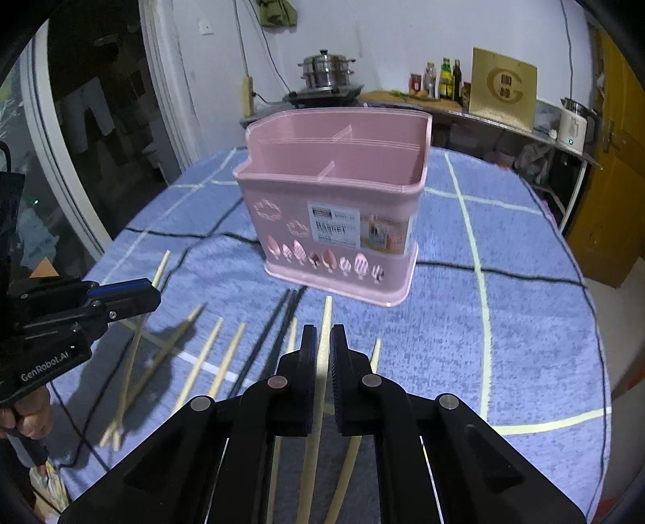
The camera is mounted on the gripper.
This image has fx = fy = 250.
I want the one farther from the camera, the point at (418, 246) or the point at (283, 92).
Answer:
The point at (283, 92).
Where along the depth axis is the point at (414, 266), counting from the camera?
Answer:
23 centimetres.
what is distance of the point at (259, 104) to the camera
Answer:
118 centimetres.
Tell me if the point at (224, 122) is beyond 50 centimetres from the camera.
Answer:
Yes.
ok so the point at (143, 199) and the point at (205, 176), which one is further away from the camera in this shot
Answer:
The point at (143, 199).
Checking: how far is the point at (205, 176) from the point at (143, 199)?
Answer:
257 centimetres.
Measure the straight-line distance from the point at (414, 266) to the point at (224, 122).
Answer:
124 centimetres.
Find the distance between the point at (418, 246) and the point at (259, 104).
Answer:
140 centimetres.
